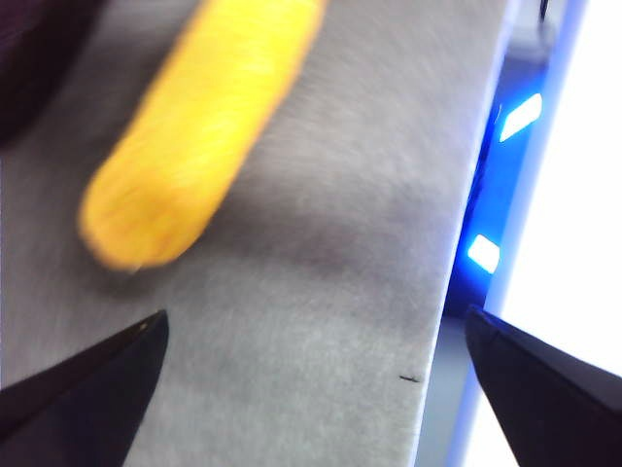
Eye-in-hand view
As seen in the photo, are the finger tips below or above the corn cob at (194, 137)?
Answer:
Below
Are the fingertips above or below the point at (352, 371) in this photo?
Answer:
Above
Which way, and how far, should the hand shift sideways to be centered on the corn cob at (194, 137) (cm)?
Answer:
Left 4.5 cm
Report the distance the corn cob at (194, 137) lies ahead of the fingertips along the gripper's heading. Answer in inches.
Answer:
1.9 in
